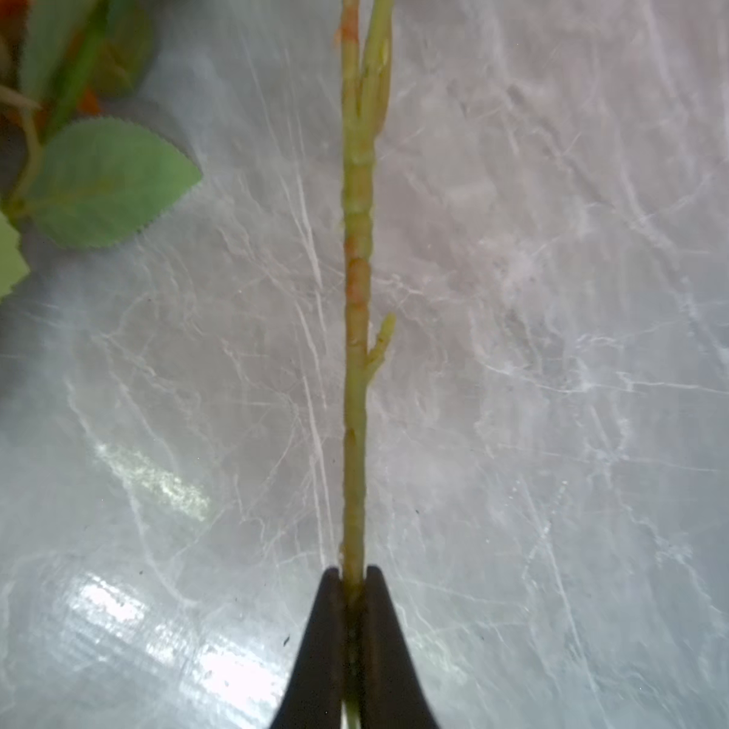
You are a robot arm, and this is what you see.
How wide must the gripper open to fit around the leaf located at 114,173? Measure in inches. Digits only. 1.7
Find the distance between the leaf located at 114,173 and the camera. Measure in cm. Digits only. 12.5
